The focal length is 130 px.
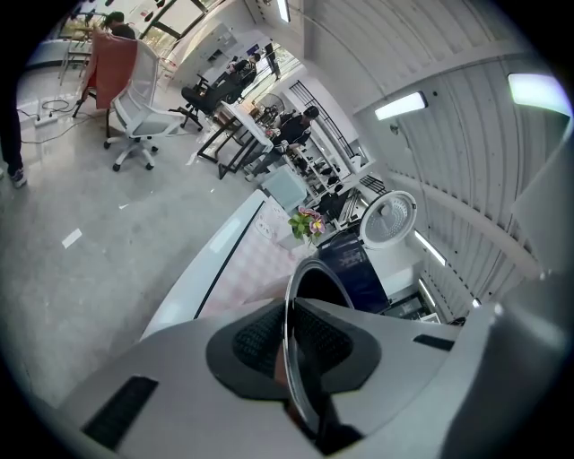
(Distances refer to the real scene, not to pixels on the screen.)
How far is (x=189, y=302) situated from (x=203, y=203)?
1304 mm

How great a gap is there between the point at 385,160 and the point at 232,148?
11.725 ft

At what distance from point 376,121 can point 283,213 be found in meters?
3.25

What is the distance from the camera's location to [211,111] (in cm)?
151.3

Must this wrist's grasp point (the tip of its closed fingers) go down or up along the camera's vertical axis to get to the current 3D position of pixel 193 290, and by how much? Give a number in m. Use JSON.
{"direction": "down", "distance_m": 0.040}

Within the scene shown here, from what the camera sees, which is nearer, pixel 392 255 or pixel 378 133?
pixel 378 133

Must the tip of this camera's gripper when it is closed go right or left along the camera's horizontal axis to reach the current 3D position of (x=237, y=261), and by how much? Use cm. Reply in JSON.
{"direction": "left", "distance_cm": 10.2}

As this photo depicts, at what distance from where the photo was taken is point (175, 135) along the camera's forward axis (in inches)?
50.05

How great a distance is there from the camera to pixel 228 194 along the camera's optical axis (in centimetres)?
162.0

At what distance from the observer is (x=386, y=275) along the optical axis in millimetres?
3489

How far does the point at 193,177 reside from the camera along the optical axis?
1268 mm

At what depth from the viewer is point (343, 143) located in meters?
5.23

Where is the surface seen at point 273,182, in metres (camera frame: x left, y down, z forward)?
(0.126, -0.785, 2.111)

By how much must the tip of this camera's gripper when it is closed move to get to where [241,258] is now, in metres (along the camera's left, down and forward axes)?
(0.096, 0.006, 0.182)

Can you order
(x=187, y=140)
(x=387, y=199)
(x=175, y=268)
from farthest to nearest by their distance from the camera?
(x=187, y=140) → (x=175, y=268) → (x=387, y=199)

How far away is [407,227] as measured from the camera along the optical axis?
454mm

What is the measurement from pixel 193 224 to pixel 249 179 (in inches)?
56.90

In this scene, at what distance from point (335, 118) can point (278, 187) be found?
539.3 cm

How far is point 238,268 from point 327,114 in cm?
700.1

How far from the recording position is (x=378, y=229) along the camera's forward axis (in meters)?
0.48

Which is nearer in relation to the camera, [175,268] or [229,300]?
[229,300]

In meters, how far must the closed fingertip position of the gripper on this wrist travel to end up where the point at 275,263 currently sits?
0.28

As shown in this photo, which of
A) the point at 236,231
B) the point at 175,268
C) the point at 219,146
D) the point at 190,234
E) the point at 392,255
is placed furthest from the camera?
the point at 392,255

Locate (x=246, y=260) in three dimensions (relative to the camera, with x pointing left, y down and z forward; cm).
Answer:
(8.0, 6.5, 30.0)

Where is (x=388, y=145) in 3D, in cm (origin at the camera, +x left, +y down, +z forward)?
(-231.0, -186.4, 223.4)

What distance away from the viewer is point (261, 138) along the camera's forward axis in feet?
4.25

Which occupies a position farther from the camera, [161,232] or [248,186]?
[248,186]
